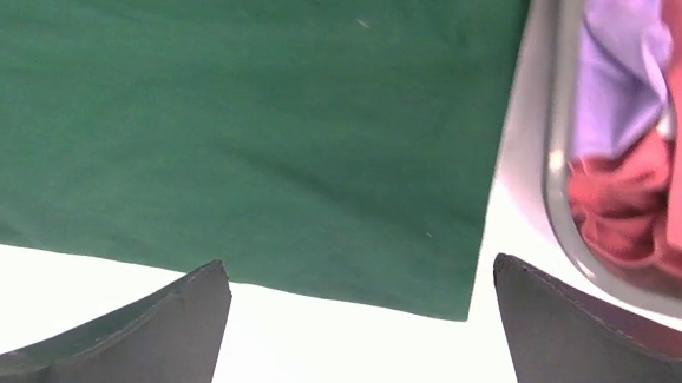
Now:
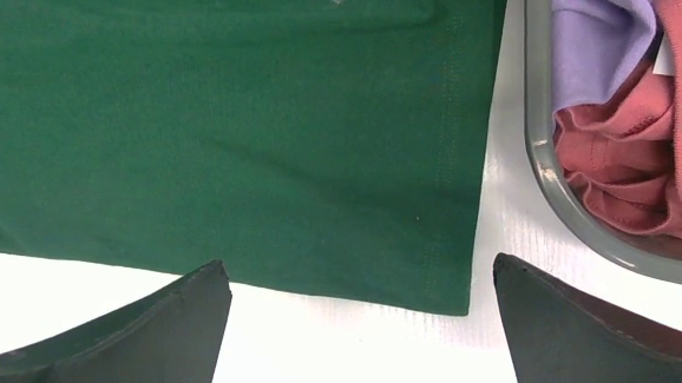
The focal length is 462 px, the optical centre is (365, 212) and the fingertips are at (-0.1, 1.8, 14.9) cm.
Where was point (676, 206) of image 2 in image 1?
[661, 242]
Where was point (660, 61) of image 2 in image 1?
[665, 127]
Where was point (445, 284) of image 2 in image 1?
[449, 293]
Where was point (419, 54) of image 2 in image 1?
[439, 83]
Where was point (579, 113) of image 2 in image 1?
[589, 162]
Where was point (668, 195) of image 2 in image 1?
[655, 231]
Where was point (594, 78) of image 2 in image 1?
[605, 130]
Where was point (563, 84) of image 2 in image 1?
[578, 132]
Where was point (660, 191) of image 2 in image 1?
[647, 226]
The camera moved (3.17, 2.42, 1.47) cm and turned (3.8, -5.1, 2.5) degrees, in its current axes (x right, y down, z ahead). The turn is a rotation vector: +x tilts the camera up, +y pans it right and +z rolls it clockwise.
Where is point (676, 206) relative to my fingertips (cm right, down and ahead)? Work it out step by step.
Same point in image 1: (661, 242)
Lens distortion: small
Corrected for the turn = (661, 242) rotated by (-3.8, 5.1, -2.5) degrees = (727, 261)
Shift in y = 261 - 206 = 55 px
Pixels from centre = 261 - 212 = 49 px
Depth = (focal length * move down - pixels from centre * move ahead) / shift = (462 * 2.42 - 49 * 1.47) / 55 = (1118.04 - 72.03) / 55 = 1046.01 / 55 = 19.0 cm
Right of the camera = (x - centre x) * depth / focal length = (676 - 365) * 19.0 / 462 = 12.8 cm
Down from the camera = (y - centre y) * depth / focal length = (206 - 212) * 19.0 / 462 = -0.2 cm
Offset = (right, down, depth) - fingertips = (12.8, -0.2, 19.0) - (-0.1, 1.8, 14.9) = (12.9, -2.0, 4.1) cm
Between the fingers? no
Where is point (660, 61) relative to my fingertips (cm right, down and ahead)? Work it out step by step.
Same point in image 1: (665, 127)
Lens distortion: small
Corrected for the turn = (665, 127) rotated by (-3.8, 5.1, -2.5) degrees = (720, 139)
Shift in y = 139 - 61 = 78 px
Pixels from centre = 139 - 212 = -73 px
Depth = (focal length * move down - pixels from centre * move ahead) / shift = (462 * 2.42 - (-73) * 1.47) / 78 = (1118.04 - (-107.31)) / 78 = 1225.35 / 78 = 15.7 cm
Right of the camera = (x - centre x) * depth / focal length = (660 - 365) * 15.7 / 462 = 10.0 cm
Down from the camera = (y - centre y) * depth / focal length = (61 - 212) * 15.7 / 462 = -5.1 cm
Offset = (right, down, depth) - fingertips = (10.0, -5.1, 15.7) - (-0.1, 1.8, 14.9) = (10.1, -6.9, 0.8) cm
Between the fingers? no
